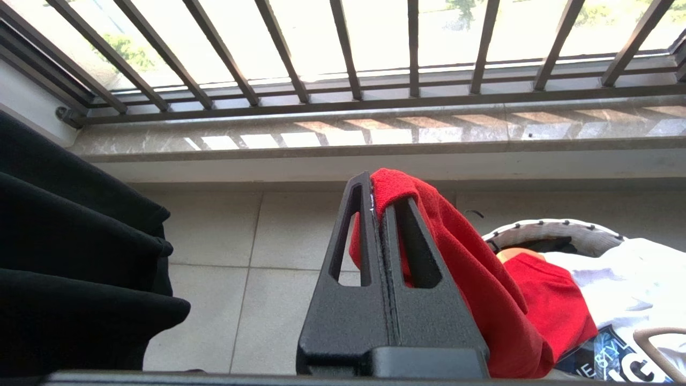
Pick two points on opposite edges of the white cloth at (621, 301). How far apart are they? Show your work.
Physical size ~ 14.5 cm
Edge pixels: (613, 248), (629, 344)
Size in pixels = sqrt((629 - 613)**2 + (344 - 248)**2) = 97 px
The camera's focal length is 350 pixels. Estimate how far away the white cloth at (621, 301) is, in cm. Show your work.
Distance from the camera = focal length * physical size / size in pixels = 350 * 14.5 / 97 = 52.3 cm
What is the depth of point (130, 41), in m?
0.768
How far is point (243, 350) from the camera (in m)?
0.964
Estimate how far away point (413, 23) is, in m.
0.611
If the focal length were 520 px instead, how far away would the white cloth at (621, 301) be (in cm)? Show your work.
Distance from the camera = focal length * physical size / size in pixels = 520 * 14.5 / 97 = 77.7 cm
